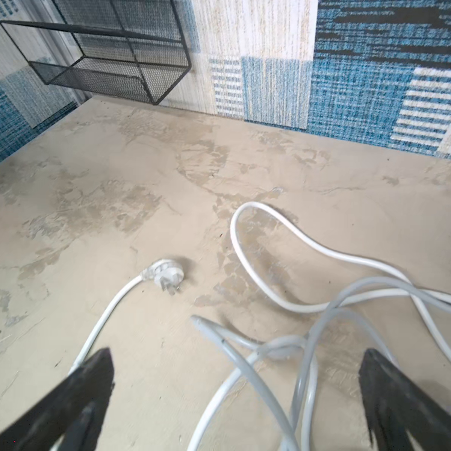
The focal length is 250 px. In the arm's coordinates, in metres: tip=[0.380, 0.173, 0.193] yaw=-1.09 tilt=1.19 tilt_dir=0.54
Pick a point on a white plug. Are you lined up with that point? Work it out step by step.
White plug: pixel (165, 271)
Going straight down, the gripper lands at: (265, 424)
Gap right in the picture ≈ -0.107 m
Gap up in the picture ≈ 0.132 m
Picture right, in the arm's axes = (cos(yaw), sin(yaw)) = (cos(-1.09), sin(-1.09)) = (0.462, -0.887)
Picture up, in the arm's axes = (-sin(yaw), cos(yaw)) = (0.887, 0.462)
Move = gap right × picture right + gap up × picture up = -0.107 × (0.462, -0.887) + 0.132 × (0.887, 0.462) = (0.068, 0.156) m
Goal = tip + move = (0.380, 0.173) + (0.068, 0.156) = (0.448, 0.329) m
Distance to move = √(0.068² + 0.156²) = 0.170 m
Lined up (within 0.02 m)? 0.170 ≥ 0.02, so no
